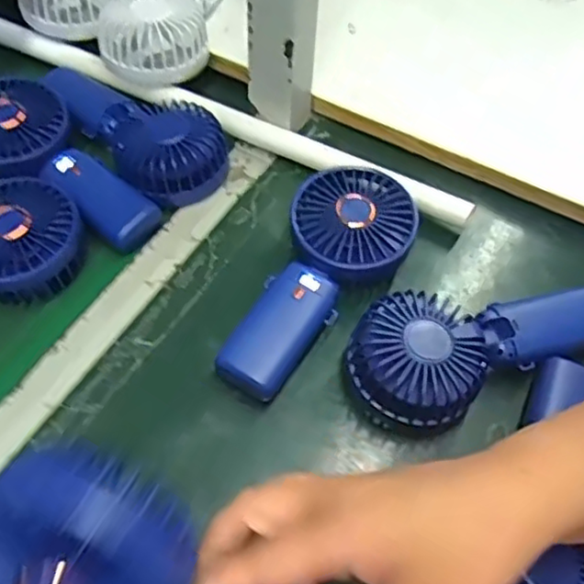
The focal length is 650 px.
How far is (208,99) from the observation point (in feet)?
1.774

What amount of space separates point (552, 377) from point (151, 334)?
266 mm

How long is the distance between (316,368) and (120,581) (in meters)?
0.237

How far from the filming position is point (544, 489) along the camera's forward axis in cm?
26.2

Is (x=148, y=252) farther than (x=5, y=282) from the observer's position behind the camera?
Yes

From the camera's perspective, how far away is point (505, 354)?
419mm

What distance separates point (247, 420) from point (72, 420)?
108 millimetres

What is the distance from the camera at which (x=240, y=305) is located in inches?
18.07

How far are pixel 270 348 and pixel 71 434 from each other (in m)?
0.132

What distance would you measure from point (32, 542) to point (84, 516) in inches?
0.88

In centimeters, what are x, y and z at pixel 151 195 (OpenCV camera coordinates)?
(-10.6, -7.2, 50.0)

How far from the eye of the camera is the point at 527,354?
0.422 meters

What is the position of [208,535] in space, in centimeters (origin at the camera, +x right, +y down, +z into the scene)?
(-3.6, 10.8, 28.3)

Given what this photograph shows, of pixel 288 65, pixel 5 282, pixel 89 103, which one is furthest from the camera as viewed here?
pixel 89 103

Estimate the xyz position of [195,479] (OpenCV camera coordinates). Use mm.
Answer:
(-57, 111, 380)

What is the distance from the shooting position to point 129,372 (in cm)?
42.2

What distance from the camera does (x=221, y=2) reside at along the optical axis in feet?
1.989

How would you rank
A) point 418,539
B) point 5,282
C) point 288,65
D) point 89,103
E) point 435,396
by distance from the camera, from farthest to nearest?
point 89,103 > point 288,65 > point 5,282 > point 435,396 > point 418,539

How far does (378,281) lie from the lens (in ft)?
1.545

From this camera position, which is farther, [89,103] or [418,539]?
[89,103]

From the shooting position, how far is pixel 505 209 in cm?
53.5

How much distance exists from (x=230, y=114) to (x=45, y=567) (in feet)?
1.297
